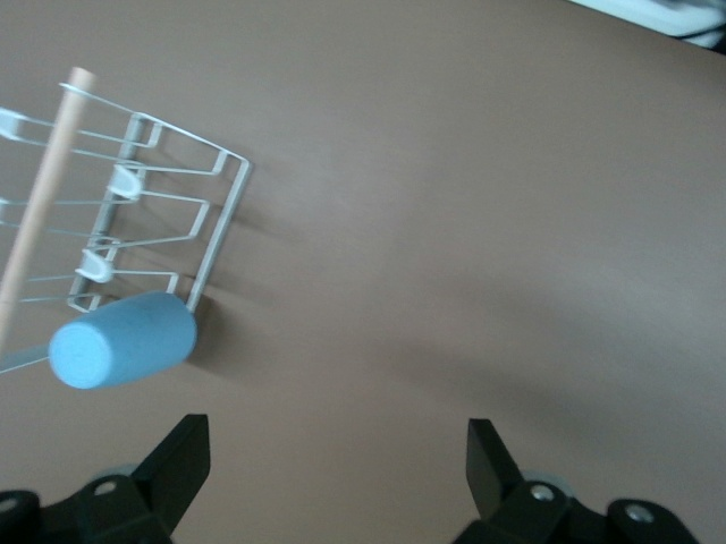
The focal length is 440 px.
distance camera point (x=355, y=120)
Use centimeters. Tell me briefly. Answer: Roughly 44.7 centimetres.
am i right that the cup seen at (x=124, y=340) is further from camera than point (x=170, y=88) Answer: nope
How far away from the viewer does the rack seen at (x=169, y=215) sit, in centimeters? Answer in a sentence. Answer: It's about 47.5 centimetres away.
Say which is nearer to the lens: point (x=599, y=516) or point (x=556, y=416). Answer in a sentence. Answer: Point (x=599, y=516) sits closer.
